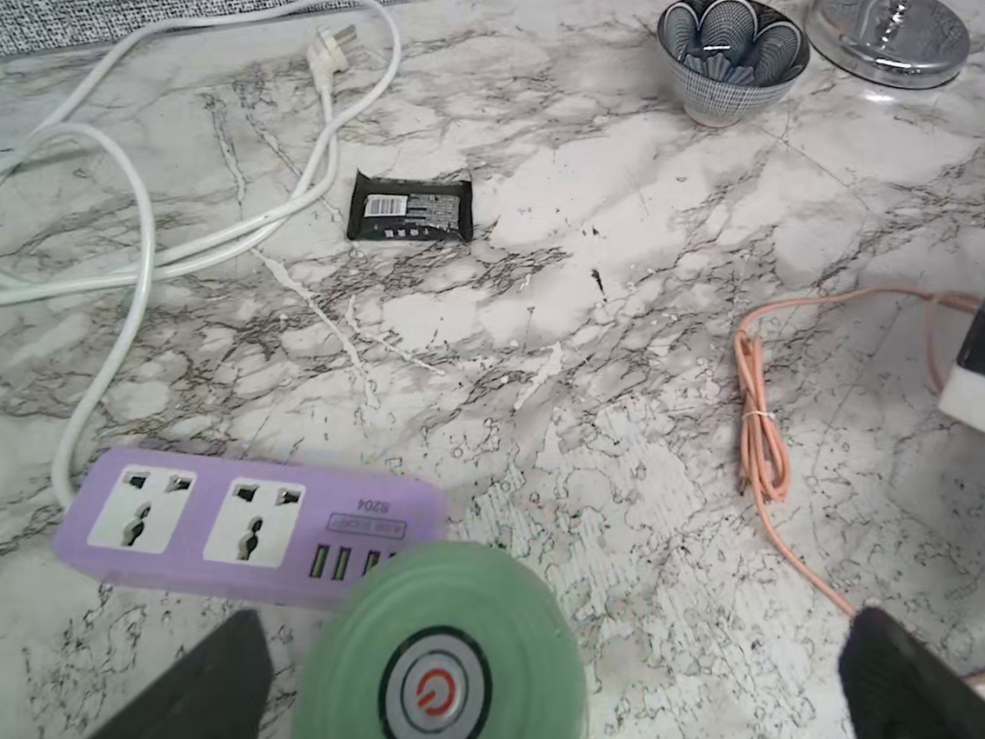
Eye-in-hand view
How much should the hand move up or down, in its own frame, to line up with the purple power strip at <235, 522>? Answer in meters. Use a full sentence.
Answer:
In the gripper frame, the vertical correction needed to align with the purple power strip at <235, 522> is 0.099 meters down.
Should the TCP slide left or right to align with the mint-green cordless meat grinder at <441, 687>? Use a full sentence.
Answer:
To line up with the mint-green cordless meat grinder at <441, 687>, the gripper must shift left.
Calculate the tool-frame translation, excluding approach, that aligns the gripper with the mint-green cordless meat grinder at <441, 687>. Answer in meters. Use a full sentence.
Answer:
The in-plane displacement from the gripper axis to the mint-green cordless meat grinder at <441, 687> amounts to 0.027 meters left and 0.059 meters down.
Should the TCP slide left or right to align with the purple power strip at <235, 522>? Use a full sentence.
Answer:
To line up with the purple power strip at <235, 522>, the gripper must shift left.
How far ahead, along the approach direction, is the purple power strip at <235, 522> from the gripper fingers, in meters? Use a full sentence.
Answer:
Along the tool axis, the purple power strip at <235, 522> sits beyond the tool tip by 0.118 meters.
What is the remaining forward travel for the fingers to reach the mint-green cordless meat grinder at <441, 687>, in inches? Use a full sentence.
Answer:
Depth-wise, along the approach, the mint-green cordless meat grinder at <441, 687> lies in front of the fingers by 1.1 inches.
